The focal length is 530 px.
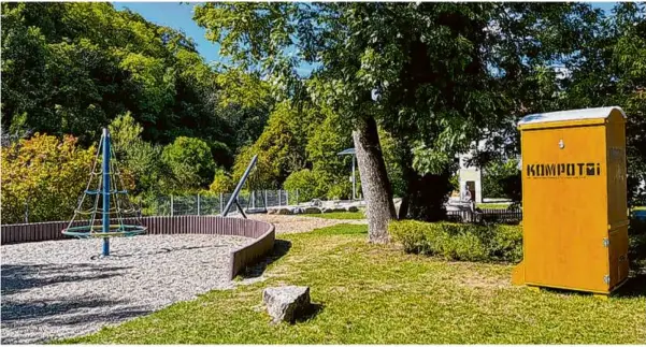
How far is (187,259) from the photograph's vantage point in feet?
35.5

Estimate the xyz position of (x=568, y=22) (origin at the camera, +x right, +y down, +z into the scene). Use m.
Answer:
(4.50, -2.78, 9.66)

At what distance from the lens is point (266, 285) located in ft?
24.5

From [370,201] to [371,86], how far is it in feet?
10.6

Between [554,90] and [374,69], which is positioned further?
[554,90]

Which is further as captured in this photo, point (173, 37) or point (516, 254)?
point (173, 37)

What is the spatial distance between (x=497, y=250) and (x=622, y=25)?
4.57m

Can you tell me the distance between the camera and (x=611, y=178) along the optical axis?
6.05 metres

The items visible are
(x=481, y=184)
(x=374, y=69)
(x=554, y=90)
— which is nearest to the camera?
(x=374, y=69)

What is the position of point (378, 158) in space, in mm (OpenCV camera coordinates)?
(1146, -308, 10773)

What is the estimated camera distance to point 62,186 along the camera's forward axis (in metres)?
16.8

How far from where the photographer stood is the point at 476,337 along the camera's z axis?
15.5 ft

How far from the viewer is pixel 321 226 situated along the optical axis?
54.5 ft

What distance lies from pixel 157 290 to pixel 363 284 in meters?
3.06

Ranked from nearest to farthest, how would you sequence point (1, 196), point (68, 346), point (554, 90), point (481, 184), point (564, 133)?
point (68, 346) < point (564, 133) < point (554, 90) < point (1, 196) < point (481, 184)

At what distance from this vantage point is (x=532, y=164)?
21.2 feet

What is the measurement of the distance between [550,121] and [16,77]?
29242 mm

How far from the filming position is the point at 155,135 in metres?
36.6

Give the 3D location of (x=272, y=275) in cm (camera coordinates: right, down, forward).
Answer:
(-79, 160, 823)

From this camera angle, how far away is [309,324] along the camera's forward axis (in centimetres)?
531

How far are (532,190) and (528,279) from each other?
111 centimetres

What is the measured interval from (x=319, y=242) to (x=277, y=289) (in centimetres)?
642

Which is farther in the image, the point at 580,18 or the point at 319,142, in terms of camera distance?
the point at 319,142
